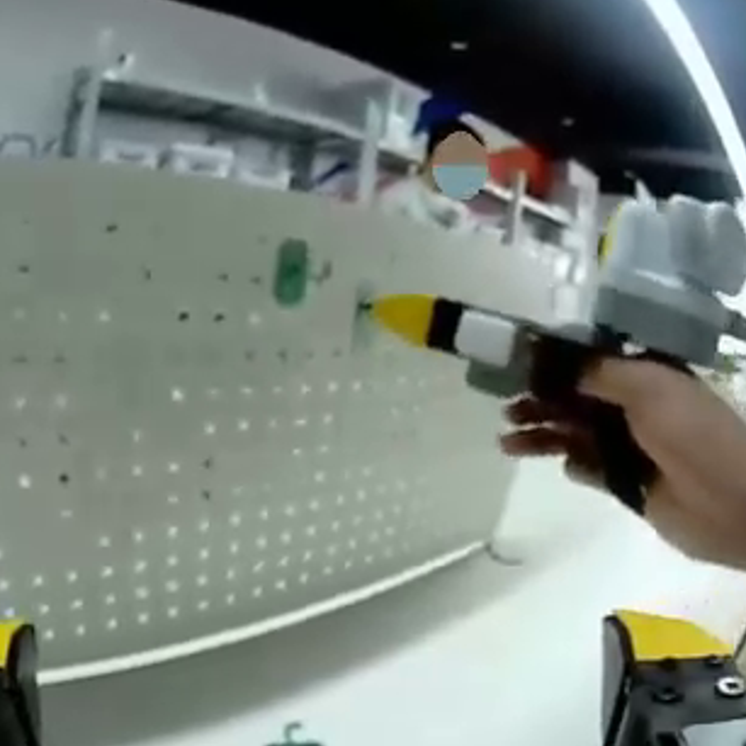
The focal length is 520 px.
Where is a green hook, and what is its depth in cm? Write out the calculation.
Position in the image: (290, 275)
Edge pixels: (292, 239), (292, 307)
Apparent size = 307 - 239 = 68 px
True size ≈ 4.8 cm
Distance = focal length × true size / apparent size = 520 × 4.8 / 68 = 36.7 cm
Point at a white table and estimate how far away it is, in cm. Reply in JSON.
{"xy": [501, 688], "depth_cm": 37.9}
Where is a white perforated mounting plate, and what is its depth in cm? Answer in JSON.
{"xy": [91, 424], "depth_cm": 30.1}
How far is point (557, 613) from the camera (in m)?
0.49
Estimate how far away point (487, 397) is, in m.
0.54
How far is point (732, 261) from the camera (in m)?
0.16
